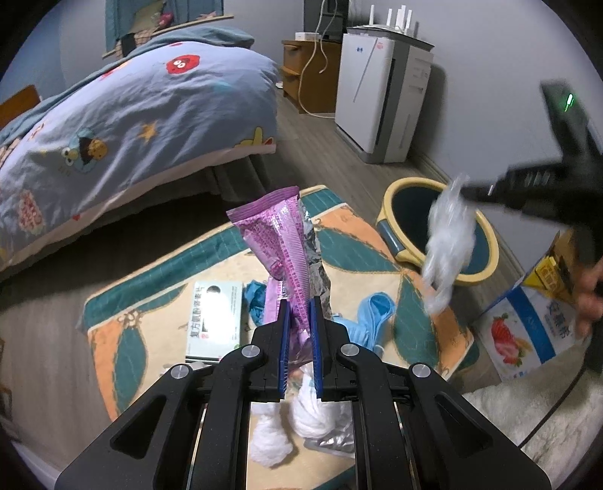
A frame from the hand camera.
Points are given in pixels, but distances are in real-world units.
Query: how far is it the spot at (x=193, y=372) to the spot at (x=325, y=94)
Reply in plain English.
Result: Around 151 cm.
Query: how far is it the spot at (x=168, y=186) to the spot at (x=131, y=348)
Reply in plain English.
Result: Around 40 cm.
Query: how far is it the spot at (x=136, y=305) to the spot at (x=155, y=186)
Reply in plain English.
Result: Around 32 cm.
Query: How far does the camera sit from the spot at (x=107, y=263)? Reply in plain English.
Result: Approximately 57 cm.
Query: Need depth of the spot at (x=131, y=348) from the camera. Reply in plain English.
Result: Its depth is about 24 cm.
